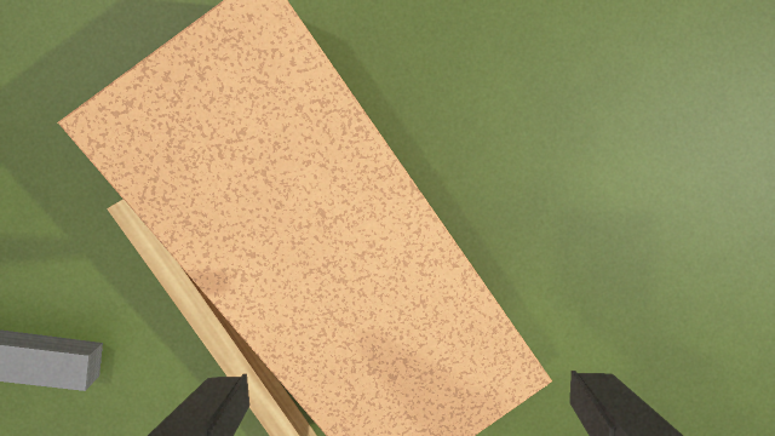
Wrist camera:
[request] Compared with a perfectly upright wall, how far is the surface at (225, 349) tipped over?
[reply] ~90 degrees.
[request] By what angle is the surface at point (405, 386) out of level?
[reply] ~0 degrees.
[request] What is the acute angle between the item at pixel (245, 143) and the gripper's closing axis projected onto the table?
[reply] ~56 degrees.
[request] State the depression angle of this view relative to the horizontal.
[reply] ~78 degrees.
